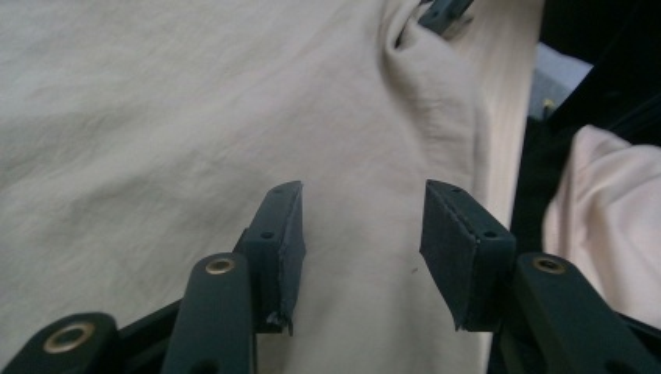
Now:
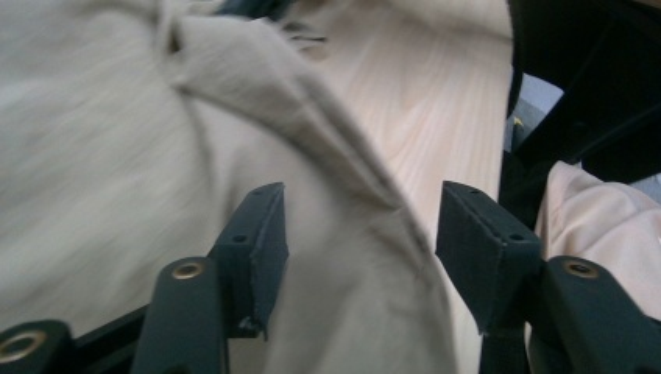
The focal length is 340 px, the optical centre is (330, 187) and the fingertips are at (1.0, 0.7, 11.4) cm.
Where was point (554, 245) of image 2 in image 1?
[580, 203]
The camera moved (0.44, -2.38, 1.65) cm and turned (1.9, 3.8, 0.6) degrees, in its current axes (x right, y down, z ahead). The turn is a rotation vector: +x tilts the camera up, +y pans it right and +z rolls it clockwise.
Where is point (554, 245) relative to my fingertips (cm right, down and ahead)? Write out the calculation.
Same point in image 1: (580, 203)
Lens distortion: small
With the camera's turn undone = (580, 203) rotated by (-1.9, -3.8, -0.6) degrees = (547, 211)
Disparity in y = 211 - 245 = -34 px
Pixels from centre = 211 - 187 = 24 px
Depth = (focal length · move down - pixels from centre · move ahead) / disparity = (340 · (-2.38) - 24 · 1.65) / (-34) = (-809.2 - 39.6) / (-34) = -848.8 / (-34) = 25.0 cm
Right of the camera = (x - centre x) · depth / focal length = (554 - 330) · 25.0 / 340 = 16.5 cm
Down from the camera = (y - centre y) · depth / focal length = (245 - 187) · 25.0 / 340 = 4.3 cm
Offset = (right, down, depth) - fingertips = (16.5, 4.3, 25.0) - (1.0, 0.7, 11.4) = (15.5, 3.6, 13.6) cm
Between the fingers? no
